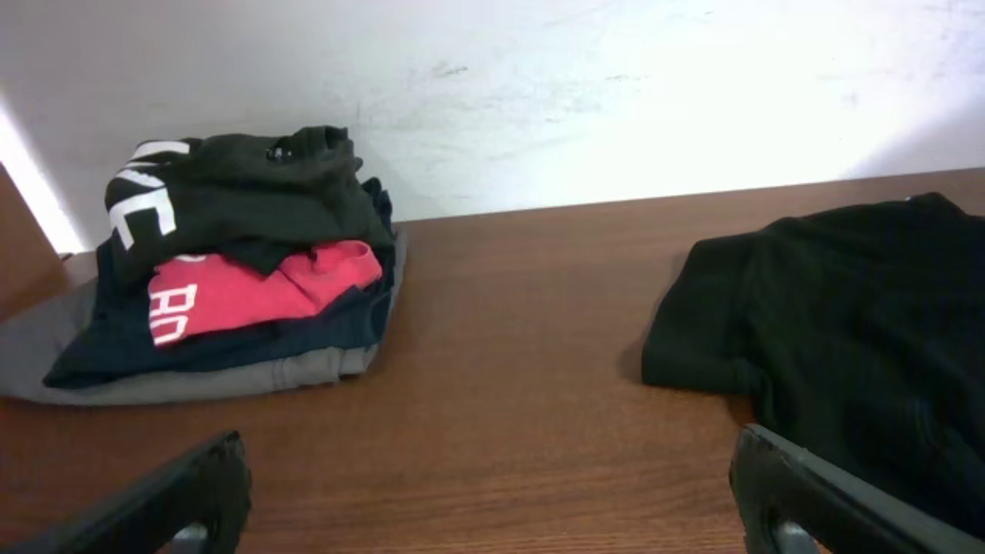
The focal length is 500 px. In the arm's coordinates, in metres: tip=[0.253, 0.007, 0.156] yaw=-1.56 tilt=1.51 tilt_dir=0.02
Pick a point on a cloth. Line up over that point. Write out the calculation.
Cloth: at (200, 287)
Spot straight below the gripper: below the picture
Gap right in the picture ≈ -0.220 m
Gap up in the picture ≈ 0.241 m
Picture right, in the arm's axes = (cos(yaw), sin(yaw)) = (cos(-1.56), sin(-1.56)) = (0.011, -1.000)
Picture up, in the arm's axes = (-sin(yaw), cos(yaw)) = (1.000, 0.011)
Move = gap right · picture right + gap up · picture up = -0.220 · (0.011, -1.000) + 0.241 · (1.000, 0.011) = (0.239, 0.223) m
Goal = tip + move = (0.253, 0.007) + (0.239, 0.223) = (0.492, 0.230) m
Length of the move = √(0.239² + 0.223²) = 0.327 m
Already lined up (within 0.02 m)? 0.327 ≥ 0.02, so no
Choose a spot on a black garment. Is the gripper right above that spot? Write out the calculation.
Black garment: at (251, 197)
Spot straight below the gripper: below the picture
Gap right in the picture ≈ -0.189 m
Gap up in the picture ≈ 0.293 m
Picture right, in the arm's axes = (cos(yaw), sin(yaw)) = (cos(-1.56), sin(-1.56)) = (0.011, -1.000)
Picture up, in the arm's axes = (-sin(yaw), cos(yaw)) = (1.000, 0.011)
Move = gap right · picture right + gap up · picture up = -0.189 · (0.011, -1.000) + 0.293 · (1.000, 0.011) = (0.291, 0.192) m
Goal = tip + move = (0.253, 0.007) + (0.291, 0.192) = (0.544, 0.199) m
Length of the move = √(0.291² + 0.192²) = 0.349 m
Lined up (within 0.02 m)? 0.349 ≥ 0.02, so no
